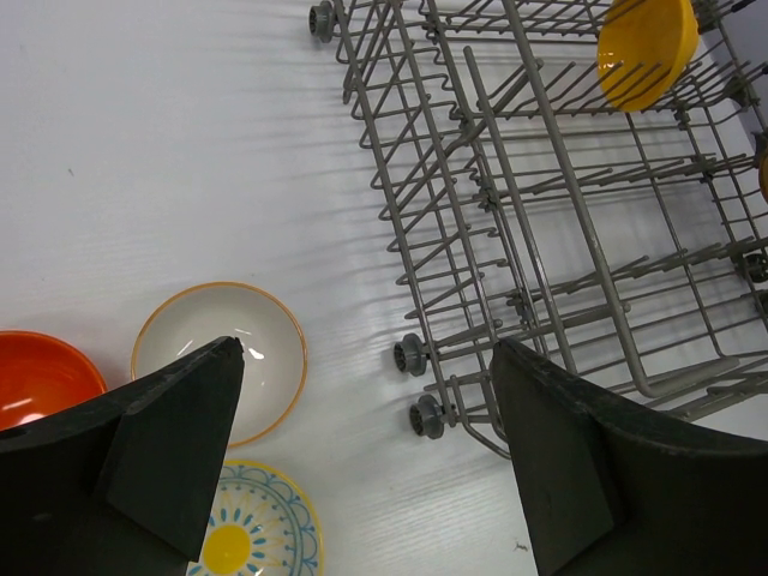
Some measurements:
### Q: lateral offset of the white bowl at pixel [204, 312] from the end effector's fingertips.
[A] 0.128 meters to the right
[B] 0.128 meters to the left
B

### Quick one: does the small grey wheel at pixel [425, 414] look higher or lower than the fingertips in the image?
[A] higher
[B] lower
B

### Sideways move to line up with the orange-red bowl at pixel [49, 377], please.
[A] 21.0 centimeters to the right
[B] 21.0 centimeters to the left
B

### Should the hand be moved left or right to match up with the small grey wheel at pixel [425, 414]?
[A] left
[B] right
B

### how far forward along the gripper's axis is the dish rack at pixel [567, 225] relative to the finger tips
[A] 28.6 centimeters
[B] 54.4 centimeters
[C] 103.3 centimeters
A

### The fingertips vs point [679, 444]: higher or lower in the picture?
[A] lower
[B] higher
B

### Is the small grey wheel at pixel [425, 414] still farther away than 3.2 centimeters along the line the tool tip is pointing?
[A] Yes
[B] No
A

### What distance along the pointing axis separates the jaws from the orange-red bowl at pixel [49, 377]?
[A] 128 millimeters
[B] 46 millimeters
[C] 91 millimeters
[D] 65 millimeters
D

